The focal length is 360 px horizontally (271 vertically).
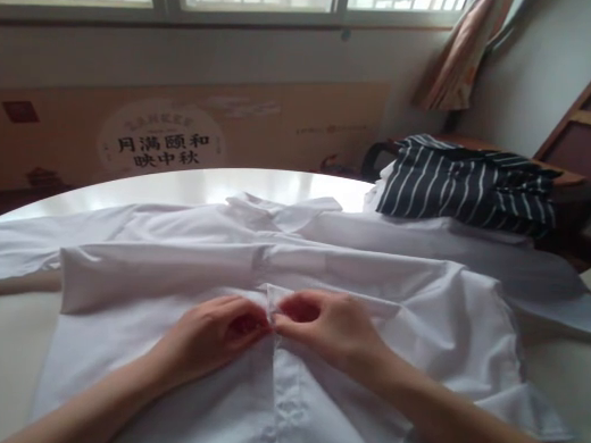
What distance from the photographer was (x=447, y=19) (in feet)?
5.44

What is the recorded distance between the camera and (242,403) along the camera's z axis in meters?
0.26

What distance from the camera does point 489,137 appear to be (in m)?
1.85

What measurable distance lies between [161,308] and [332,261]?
0.621 feet

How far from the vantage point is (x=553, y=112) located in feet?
5.30

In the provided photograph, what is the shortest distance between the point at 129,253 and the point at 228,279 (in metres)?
0.12

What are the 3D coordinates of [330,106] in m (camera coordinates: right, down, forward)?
(0.144, -0.673, 1.756)

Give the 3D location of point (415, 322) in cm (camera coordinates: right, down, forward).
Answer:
(10.8, 12.4, 33.2)

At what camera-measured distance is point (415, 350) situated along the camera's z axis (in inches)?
12.42

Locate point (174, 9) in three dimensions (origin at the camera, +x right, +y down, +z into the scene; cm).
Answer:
(-43.5, -97.2, 135.4)

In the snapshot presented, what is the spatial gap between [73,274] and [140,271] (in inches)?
2.69

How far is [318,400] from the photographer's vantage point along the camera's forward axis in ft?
0.76

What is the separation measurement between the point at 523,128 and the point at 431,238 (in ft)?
5.18

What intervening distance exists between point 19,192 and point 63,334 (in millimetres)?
1520

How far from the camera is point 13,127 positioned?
129.9 centimetres

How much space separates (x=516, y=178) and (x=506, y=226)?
11.7 cm

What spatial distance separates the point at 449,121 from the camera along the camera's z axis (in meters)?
2.03

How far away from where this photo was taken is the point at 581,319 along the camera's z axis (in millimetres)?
390
